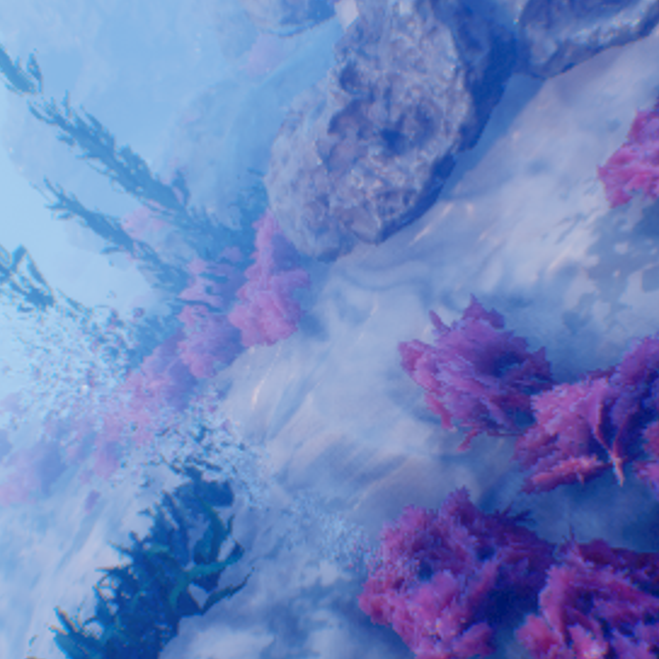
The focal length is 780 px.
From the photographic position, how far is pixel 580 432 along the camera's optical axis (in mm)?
5752

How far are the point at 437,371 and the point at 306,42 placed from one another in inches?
534

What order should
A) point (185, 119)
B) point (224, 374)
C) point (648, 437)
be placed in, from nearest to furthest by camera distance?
point (648, 437)
point (224, 374)
point (185, 119)

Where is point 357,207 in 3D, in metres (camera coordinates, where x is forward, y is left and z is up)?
(9.69, -0.36, 1.49)

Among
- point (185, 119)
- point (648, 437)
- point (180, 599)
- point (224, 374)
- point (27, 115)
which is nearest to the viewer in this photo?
point (648, 437)

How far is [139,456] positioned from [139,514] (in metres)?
1.59

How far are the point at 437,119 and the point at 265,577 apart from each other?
5281 mm

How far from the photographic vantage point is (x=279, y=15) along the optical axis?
1370 cm

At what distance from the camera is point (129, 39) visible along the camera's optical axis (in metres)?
30.0

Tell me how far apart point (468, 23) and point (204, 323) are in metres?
6.08

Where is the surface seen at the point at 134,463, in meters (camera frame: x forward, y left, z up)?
(12.96, 3.25, -2.28)

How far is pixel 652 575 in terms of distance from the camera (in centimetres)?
445

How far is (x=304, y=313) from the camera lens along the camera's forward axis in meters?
10.3

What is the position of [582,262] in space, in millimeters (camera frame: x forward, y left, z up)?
(7007, -2301, 588)

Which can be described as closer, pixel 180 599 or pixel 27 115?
pixel 180 599

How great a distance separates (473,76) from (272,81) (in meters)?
9.95

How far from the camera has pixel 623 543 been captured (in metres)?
5.11

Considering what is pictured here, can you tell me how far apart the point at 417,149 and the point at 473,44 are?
1263 millimetres

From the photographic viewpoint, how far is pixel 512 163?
349 inches

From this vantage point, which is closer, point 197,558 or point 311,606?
point 311,606

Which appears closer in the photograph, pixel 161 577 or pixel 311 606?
pixel 311 606

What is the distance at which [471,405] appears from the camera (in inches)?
264

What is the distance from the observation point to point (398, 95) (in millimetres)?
8975
